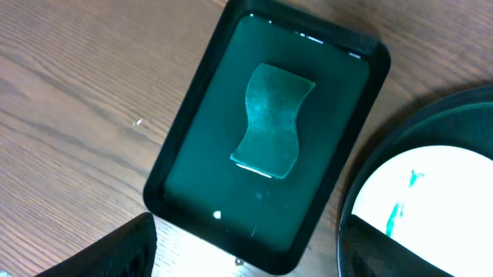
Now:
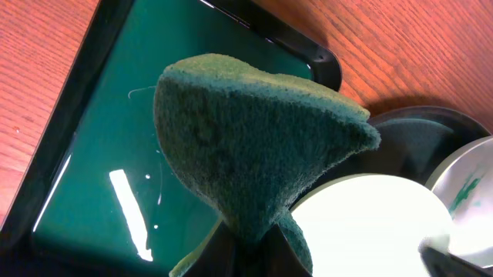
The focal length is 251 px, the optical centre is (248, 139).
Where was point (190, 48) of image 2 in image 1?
[269, 57]
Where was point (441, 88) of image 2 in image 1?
out of view
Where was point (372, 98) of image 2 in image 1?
[438, 84]
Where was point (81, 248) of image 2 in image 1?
[191, 203]
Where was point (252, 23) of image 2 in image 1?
[313, 33]
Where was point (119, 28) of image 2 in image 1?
[224, 49]
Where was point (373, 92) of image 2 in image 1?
[437, 78]
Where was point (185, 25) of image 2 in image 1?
[266, 42]
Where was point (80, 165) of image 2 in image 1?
[195, 140]
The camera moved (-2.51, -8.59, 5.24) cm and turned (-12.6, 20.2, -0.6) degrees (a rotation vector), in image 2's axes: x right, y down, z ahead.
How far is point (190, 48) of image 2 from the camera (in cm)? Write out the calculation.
In image 1: (269, 57)
Lens distortion: small
With the camera's turn undone = (269, 57) rotated by (12.6, -20.2, 0.6) degrees = (177, -15)
Parallax in y = -15 - 48 = -63 px
Pixels from centre = -15 - 139 = -154 px
Depth = (focal length · move down - pixels from centre · move ahead) / parallax = (251 · (-8.59) - (-154) · 5.24) / (-63) = (-2156.09 - (-806.96)) / (-63) = -1349.13 / (-63) = 21.4 cm
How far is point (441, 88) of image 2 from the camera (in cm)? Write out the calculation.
In image 1: out of view, so can't triangulate
Depth ≈ 29.5 cm
